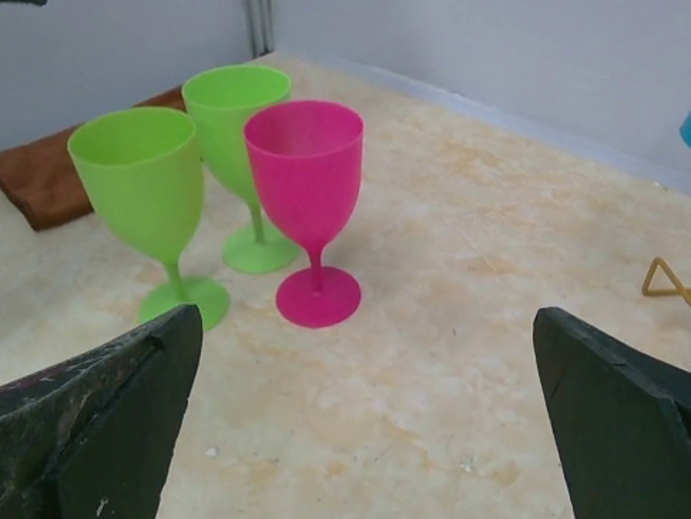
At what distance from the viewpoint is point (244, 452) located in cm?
38.4

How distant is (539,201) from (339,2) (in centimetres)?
47.3

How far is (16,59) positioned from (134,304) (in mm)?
433

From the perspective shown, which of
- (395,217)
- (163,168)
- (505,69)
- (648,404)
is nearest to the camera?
(648,404)

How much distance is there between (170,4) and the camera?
2.746ft

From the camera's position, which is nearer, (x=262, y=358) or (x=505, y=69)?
(x=262, y=358)

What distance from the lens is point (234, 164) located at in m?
0.443

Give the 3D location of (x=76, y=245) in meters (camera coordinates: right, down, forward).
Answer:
(-0.262, -0.013, 0.559)

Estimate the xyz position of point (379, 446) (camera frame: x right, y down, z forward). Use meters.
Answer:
(0.024, 0.127, 0.382)

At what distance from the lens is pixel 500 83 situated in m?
0.735

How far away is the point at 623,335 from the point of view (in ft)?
1.472

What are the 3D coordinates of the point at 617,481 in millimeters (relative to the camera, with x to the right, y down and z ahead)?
(50, 40, 99)

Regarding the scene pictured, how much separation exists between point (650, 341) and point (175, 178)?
387mm

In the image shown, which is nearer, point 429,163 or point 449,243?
point 449,243

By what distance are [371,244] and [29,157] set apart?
1.353 feet

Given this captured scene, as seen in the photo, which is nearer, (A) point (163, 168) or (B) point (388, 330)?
(A) point (163, 168)

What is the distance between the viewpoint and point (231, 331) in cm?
46.8

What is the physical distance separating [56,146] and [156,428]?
2.128 ft

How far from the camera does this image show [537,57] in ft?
2.235

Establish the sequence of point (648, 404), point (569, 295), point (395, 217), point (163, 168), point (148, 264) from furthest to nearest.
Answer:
point (395, 217) > point (148, 264) > point (569, 295) > point (163, 168) > point (648, 404)

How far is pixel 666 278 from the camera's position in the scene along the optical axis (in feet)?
1.636

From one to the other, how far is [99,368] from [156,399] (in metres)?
0.024

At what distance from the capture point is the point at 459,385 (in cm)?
41.8
